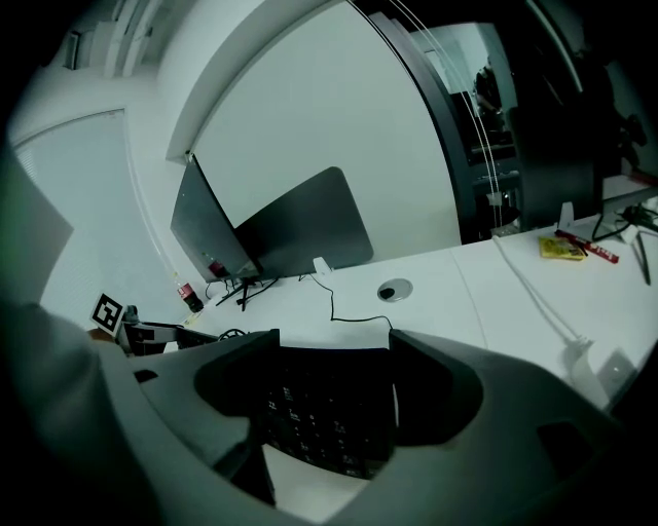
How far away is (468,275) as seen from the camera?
220 millimetres

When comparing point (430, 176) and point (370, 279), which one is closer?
point (370, 279)

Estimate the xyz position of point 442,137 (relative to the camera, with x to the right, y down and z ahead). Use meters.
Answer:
(0.375, -0.408, 0.378)

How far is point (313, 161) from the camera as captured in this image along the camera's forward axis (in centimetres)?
52.8

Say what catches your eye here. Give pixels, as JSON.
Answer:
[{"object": "keys", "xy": [324, 412]}]

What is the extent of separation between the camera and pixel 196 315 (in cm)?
64.4

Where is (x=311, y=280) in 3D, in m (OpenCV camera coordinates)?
(-0.061, 0.070, 0.477)

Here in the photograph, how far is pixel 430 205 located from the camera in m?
0.449

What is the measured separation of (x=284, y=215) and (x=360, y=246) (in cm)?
22.7

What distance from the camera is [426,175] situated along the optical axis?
0.412 metres

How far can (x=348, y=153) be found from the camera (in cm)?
47.1

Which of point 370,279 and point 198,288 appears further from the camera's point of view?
point 198,288

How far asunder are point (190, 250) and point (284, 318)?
64.7 cm

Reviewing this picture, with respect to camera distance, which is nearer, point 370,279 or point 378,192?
point 370,279

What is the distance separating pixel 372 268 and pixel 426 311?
0.635 ft

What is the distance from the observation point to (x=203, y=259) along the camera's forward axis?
578 millimetres

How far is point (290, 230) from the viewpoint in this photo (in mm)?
444

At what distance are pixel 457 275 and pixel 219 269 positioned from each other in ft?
2.404
